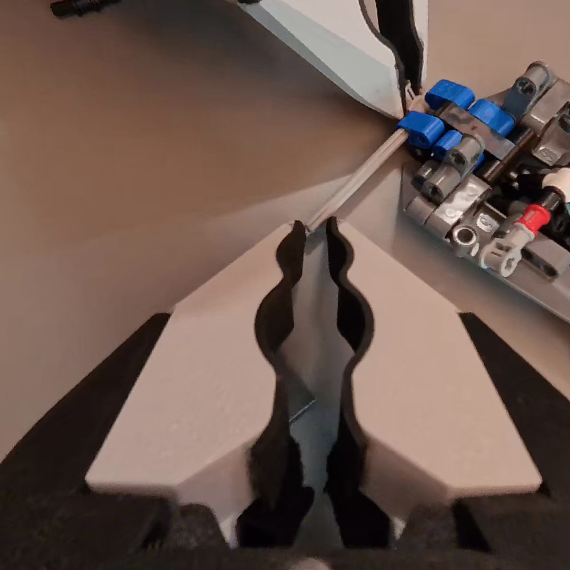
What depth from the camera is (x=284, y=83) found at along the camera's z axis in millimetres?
167

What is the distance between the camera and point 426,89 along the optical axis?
0.540 feet

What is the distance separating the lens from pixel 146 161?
16.2 centimetres

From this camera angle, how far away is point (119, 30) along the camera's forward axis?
0.174 metres

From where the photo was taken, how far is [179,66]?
17.0 cm

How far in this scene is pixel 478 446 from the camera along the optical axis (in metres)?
0.068

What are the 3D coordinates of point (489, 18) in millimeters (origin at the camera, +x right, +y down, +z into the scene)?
(81, -105, 171)

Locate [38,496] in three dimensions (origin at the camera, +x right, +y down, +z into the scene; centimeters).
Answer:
(-3.2, 2.8, 6.5)

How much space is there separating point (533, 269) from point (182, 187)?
0.384 ft

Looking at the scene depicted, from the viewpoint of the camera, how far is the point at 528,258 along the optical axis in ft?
0.441

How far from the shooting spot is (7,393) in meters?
0.148

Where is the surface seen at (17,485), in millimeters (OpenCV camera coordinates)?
(-36, 27, 67)

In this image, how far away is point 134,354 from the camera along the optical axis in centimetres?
8.7
